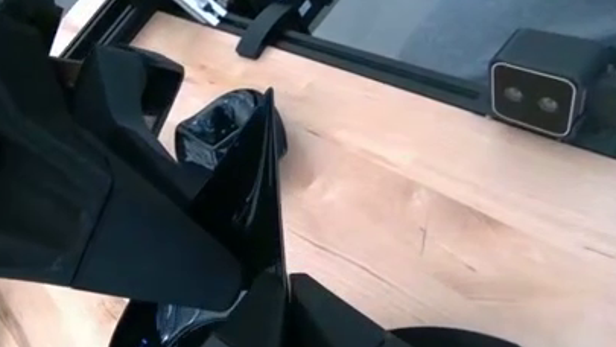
**Question:** If I'm looking through this camera, how far away is the glossy black mini plate located at (247, 186) in inches? Reply in plain English.
**Answer:** Roughly 4.7 in from the viewpoint.

**Question:** If I'm looking through this camera, how far away is the surface at (454, 79) in inches? Reply in plain English.
**Answer:** Roughly 13.5 in from the viewpoint.

**Question:** If I'm looking through this camera, how far away is the surface at (241, 207) in inches? Reply in plain English.
**Answer:** Roughly 4.7 in from the viewpoint.

**Question:** If I'm looking through this camera, how far away is the surface at (569, 159) in inches? Reply in plain English.
**Answer:** Roughly 11.4 in from the viewpoint.

